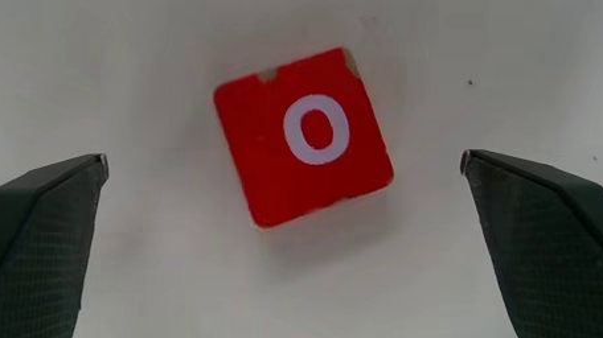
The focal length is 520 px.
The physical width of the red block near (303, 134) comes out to 3.2 cm.
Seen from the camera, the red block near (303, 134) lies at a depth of 11.1 cm.
